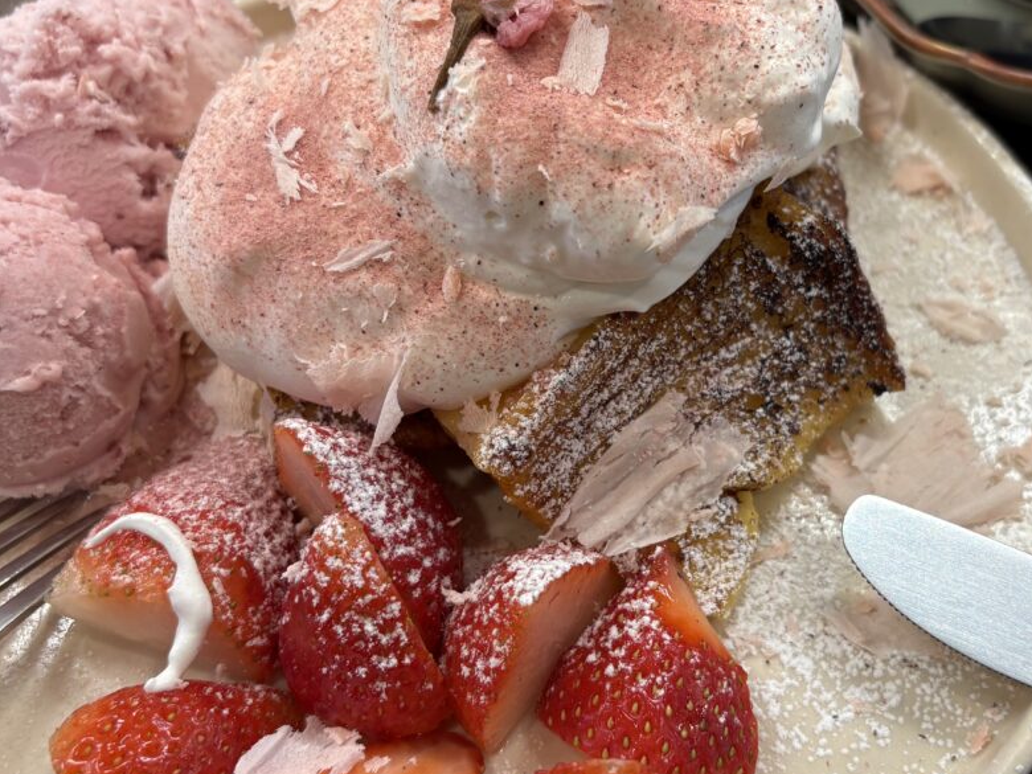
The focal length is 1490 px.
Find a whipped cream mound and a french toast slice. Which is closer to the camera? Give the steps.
Whipped cream mound: pixel (502, 134), depth ≈ 23.2 cm
French toast slice: pixel (719, 365), depth ≈ 26.5 cm
Depths: 23.2 < 26.5
Answer: whipped cream mound
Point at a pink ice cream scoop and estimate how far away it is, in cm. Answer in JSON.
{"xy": [5, 342], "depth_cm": 25.2}
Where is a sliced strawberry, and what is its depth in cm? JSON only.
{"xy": [660, 691], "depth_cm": 22.5}
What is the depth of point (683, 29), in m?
0.250
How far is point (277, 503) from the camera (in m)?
0.250
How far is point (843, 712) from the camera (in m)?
0.243
